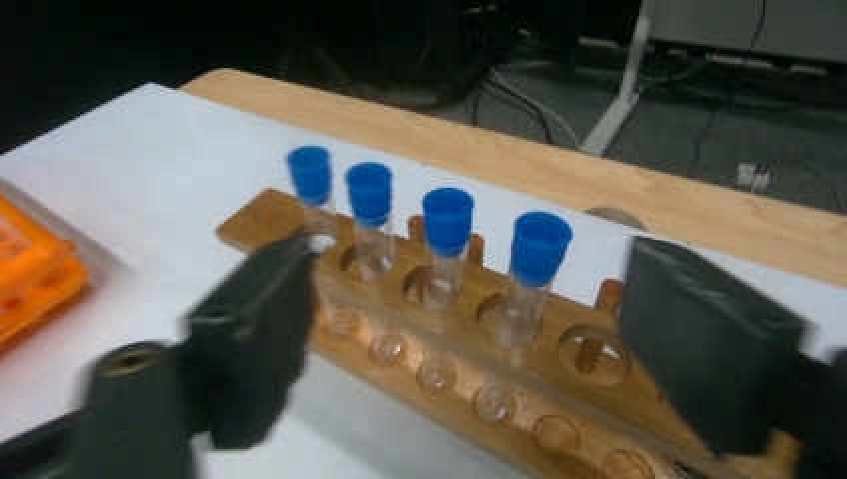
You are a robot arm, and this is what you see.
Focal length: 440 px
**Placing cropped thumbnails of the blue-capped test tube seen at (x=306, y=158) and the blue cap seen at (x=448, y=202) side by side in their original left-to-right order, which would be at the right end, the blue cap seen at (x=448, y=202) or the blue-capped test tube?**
The blue cap

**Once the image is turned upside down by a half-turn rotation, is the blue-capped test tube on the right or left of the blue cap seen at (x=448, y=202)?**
Right

